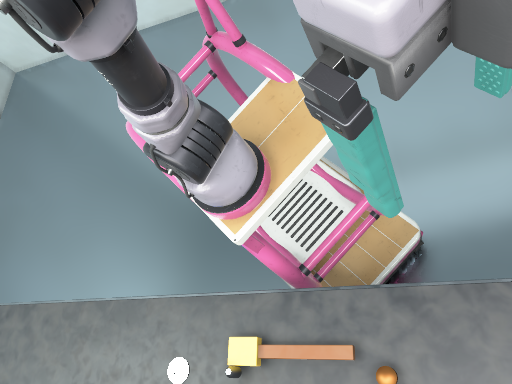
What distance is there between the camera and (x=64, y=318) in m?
1.110

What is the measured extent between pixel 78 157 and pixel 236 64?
120.1cm

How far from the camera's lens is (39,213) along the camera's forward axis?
8.871 ft

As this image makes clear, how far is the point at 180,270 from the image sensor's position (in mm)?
2103

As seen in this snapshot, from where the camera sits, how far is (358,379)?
0.774 metres

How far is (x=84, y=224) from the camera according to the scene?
2501 mm

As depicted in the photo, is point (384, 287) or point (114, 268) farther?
point (114, 268)

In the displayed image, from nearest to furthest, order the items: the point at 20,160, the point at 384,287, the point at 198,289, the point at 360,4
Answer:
the point at 360,4 < the point at 384,287 < the point at 198,289 < the point at 20,160

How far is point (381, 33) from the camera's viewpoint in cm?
11.1

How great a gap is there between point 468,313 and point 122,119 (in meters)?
2.443

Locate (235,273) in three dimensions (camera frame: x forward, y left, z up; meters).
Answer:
(1.974, 0.096, -0.381)

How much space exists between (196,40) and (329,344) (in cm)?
237.4

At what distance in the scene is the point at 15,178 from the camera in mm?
2953

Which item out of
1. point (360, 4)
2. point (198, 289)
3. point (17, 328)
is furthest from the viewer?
point (198, 289)

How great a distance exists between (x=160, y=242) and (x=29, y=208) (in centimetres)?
113.0

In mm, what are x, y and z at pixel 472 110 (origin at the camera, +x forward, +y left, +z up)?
(1821, -933, 351)

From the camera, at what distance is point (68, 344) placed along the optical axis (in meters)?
1.071

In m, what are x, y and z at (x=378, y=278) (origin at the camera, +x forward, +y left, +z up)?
(1.522, -0.441, -0.312)

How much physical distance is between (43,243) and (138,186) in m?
0.721

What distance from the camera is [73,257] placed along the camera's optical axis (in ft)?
7.981

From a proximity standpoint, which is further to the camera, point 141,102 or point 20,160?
point 20,160

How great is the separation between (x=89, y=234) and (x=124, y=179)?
0.375m
